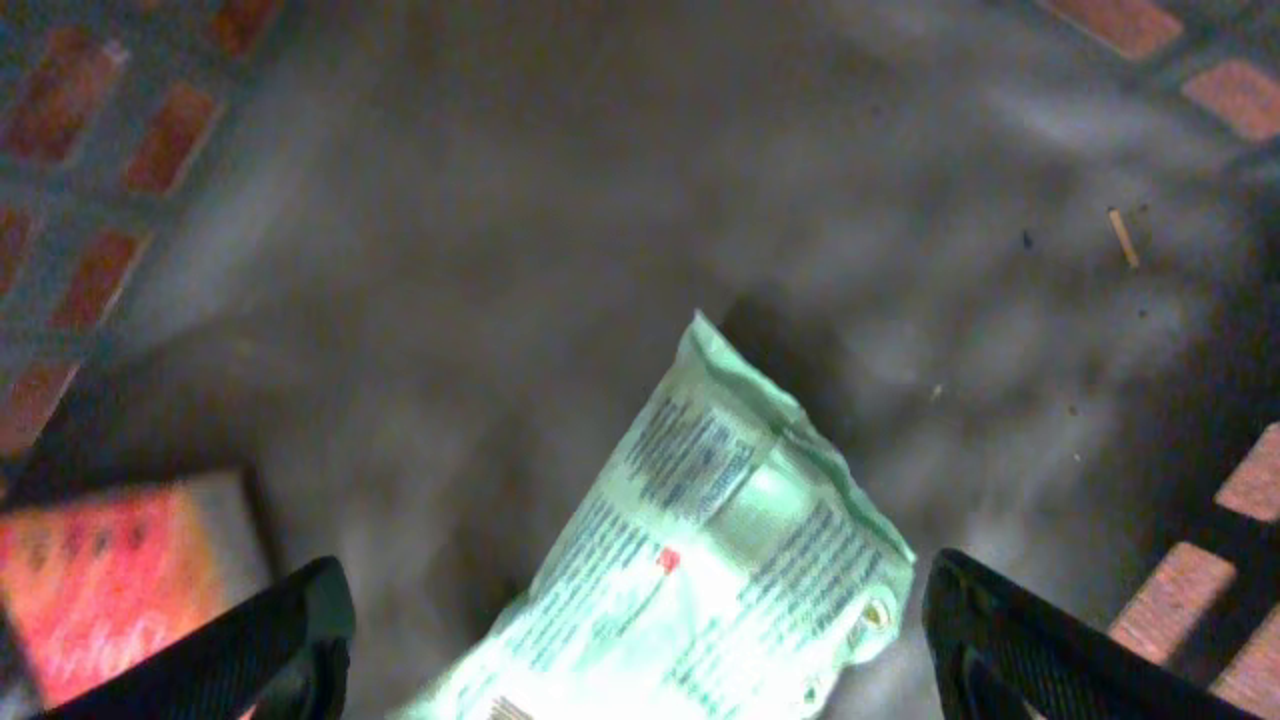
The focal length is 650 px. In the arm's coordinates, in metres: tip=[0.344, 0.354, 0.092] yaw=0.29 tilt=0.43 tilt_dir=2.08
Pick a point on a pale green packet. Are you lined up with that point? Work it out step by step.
Pale green packet: pixel (723, 541)
Where the gripper would land: (656, 515)
Error right in the image ~ 0.014 m
Error up in the image ~ -0.004 m
Image right, in the arm's axes = (cos(yaw), sin(yaw)) = (cos(0.29), sin(0.29)) = (0.958, 0.286)
Image up, in the arm's axes = (-sin(yaw), cos(yaw)) = (-0.286, 0.958)
Move = error right * image right + error up * image up = 0.014 * (0.958, 0.286) + (-0.004) * (-0.286, 0.958) = (0.015, 0.000) m
Target = tip + move = (0.344, 0.354) + (0.015, 0.000) = (0.359, 0.354) m
Length of the move = sqrt(0.015**2 + 0.000**2) = 0.015 m
Lined up (within 0.02 m)? 0.015 < 0.02, so yes
